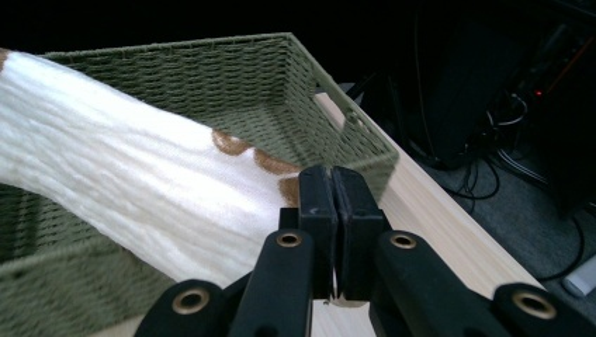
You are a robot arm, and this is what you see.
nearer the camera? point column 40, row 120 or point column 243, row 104 point column 40, row 120
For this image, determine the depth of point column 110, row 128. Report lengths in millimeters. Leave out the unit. 134
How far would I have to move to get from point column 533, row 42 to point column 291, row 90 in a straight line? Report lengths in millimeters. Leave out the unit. 941
